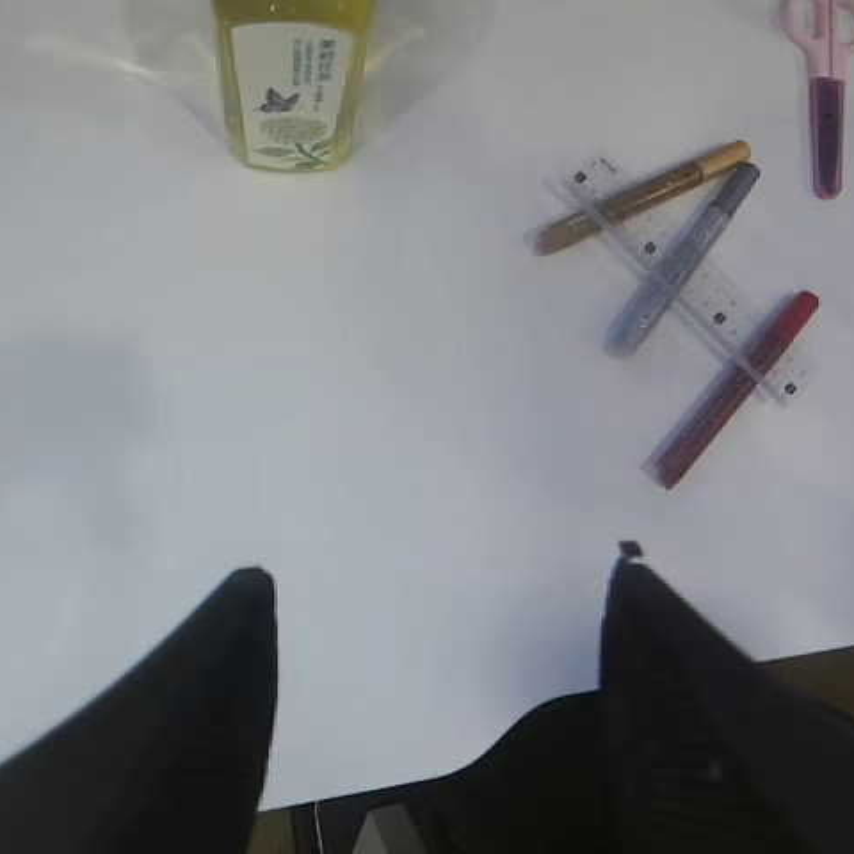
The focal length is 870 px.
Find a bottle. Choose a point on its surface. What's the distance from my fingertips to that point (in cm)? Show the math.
Where the fingertips would meet: pixel (440, 628), depth ≈ 12.0 cm
Bottle: pixel (290, 54), depth ≈ 32.0 cm
Forward = object depth - fingertip depth = 32.0 - 12.0 = 20.0 cm
Right of the fingertips ≈ -5.1 cm
Down from the fingertips ≈ -15.7 cm
Straight-line distance = sqrt(forward^2 + right^2 + down^2) = sqrt(20.0^2 + (-5.1)^2 + (-15.7)^2) = 25.9 cm
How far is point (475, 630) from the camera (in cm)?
40.7
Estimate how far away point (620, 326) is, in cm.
44.4
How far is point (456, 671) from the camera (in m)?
0.402
